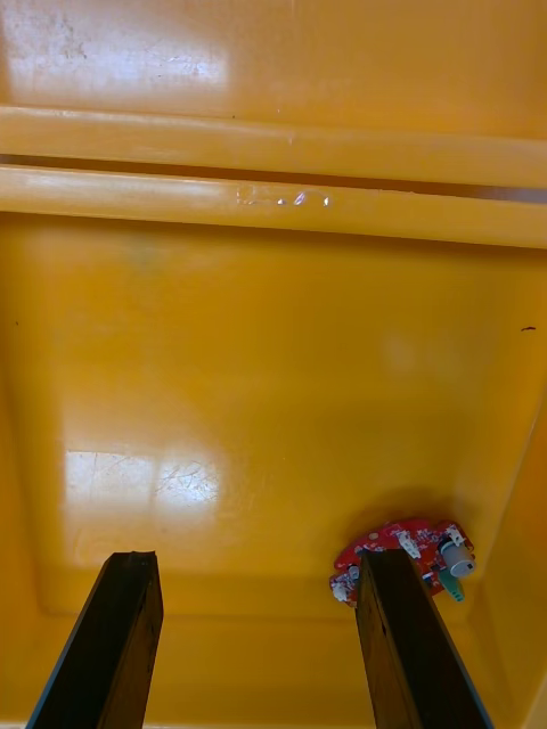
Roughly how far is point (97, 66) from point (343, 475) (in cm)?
24.3

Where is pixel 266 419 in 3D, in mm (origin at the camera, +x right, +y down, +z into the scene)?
(2, 37, 253)

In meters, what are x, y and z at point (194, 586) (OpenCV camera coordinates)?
(-0.046, 0.156, 0.298)

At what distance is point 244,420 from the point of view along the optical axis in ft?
0.83

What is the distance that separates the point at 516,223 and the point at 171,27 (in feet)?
0.52

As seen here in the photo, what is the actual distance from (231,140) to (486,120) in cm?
13.0

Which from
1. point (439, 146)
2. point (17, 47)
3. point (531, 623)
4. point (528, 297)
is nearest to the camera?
point (439, 146)

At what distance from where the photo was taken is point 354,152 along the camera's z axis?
0.15m

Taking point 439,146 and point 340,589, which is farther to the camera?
point 340,589

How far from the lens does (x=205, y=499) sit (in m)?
0.27

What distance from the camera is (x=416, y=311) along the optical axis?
23.2 cm

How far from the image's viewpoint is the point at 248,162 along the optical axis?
147 mm

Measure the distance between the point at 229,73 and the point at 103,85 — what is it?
0.182 feet

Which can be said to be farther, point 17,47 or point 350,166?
point 17,47

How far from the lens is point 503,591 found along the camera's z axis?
0.28 metres

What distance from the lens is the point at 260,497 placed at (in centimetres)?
27.2

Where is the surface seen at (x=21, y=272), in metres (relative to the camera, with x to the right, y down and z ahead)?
(-0.120, -0.040, 0.221)

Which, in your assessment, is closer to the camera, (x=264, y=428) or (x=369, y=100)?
(x=369, y=100)

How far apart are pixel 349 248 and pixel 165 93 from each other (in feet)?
0.35

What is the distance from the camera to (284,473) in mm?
266

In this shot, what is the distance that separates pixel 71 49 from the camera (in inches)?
7.41

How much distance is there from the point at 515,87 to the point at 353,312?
0.401 ft

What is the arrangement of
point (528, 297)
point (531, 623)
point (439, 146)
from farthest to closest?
1. point (531, 623)
2. point (528, 297)
3. point (439, 146)
